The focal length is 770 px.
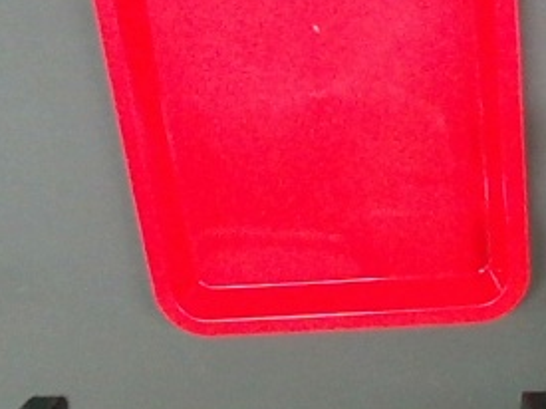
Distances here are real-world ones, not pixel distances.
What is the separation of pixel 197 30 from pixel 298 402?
29.5 centimetres

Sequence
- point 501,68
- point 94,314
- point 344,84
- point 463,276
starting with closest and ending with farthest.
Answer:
point 501,68
point 344,84
point 463,276
point 94,314

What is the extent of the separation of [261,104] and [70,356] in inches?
10.37

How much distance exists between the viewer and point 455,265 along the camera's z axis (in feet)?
1.789

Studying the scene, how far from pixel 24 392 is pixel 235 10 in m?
0.360

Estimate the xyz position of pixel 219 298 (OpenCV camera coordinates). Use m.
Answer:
(-0.038, 0.069, 0.582)

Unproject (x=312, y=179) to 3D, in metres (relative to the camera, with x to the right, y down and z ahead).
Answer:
(0.029, -0.018, 0.541)

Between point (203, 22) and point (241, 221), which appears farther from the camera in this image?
point (241, 221)

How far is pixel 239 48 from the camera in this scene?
20.34 inches

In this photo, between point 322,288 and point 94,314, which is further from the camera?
point 94,314

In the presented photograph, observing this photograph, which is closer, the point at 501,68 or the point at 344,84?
the point at 501,68

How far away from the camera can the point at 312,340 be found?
0.589 meters

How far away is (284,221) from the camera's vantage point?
21.94 inches

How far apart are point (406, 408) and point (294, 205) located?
0.604 ft

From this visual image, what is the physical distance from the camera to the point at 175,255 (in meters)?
0.568

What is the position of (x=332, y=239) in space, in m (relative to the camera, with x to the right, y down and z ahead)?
(0.044, 0.024, 0.556)

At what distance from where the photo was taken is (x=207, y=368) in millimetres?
615

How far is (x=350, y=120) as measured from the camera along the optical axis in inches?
20.49

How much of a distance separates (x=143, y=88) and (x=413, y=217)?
205 mm

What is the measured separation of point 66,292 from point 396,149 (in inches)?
10.96

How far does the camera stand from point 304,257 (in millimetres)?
565

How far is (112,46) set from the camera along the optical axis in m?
0.503

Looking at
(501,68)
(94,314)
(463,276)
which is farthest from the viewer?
(94,314)
